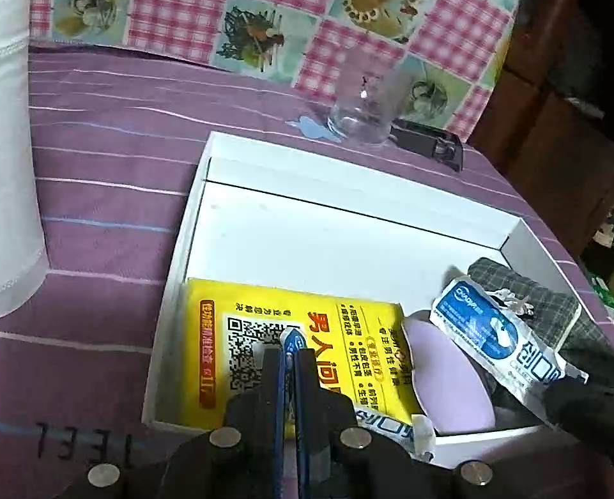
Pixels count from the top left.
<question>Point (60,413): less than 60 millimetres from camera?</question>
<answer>No.</answer>
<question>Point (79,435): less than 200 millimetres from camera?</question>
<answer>Yes.</answer>
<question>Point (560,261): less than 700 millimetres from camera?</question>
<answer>Yes.</answer>
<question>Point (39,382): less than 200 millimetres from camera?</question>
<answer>Yes.</answer>
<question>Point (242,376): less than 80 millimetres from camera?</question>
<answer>No.</answer>
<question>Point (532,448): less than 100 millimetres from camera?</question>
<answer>No.</answer>
